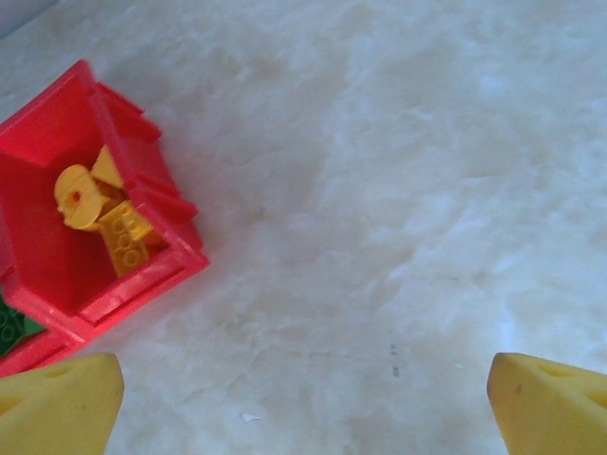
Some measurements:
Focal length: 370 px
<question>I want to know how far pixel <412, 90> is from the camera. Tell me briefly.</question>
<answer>283 mm or so.</answer>
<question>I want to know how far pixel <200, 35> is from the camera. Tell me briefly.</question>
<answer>356 mm or so.</answer>
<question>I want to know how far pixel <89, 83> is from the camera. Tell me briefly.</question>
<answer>277 mm or so.</answer>
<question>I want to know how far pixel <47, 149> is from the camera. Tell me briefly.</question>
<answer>325 mm or so.</answer>
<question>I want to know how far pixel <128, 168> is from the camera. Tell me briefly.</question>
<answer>249 mm or so.</answer>
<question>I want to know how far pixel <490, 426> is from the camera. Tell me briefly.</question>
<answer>228 mm or so.</answer>
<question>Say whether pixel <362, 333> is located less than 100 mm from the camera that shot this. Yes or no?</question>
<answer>no</answer>
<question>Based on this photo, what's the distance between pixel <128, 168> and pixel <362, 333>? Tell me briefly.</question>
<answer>roughly 196 mm</answer>
